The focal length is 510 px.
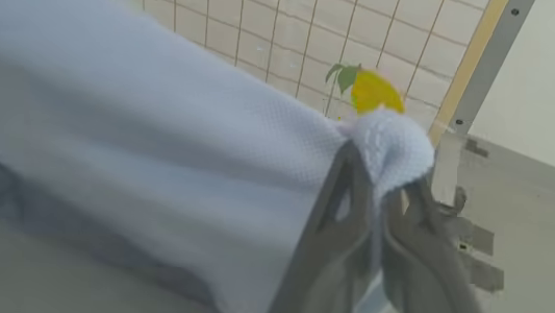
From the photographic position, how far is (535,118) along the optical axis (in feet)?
2.633

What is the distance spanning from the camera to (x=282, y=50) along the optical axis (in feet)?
2.307

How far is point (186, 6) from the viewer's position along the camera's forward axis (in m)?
0.724

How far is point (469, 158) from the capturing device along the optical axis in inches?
36.27

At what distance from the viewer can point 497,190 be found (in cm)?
90.5

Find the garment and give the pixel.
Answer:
[34,77]

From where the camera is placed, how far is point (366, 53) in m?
0.651
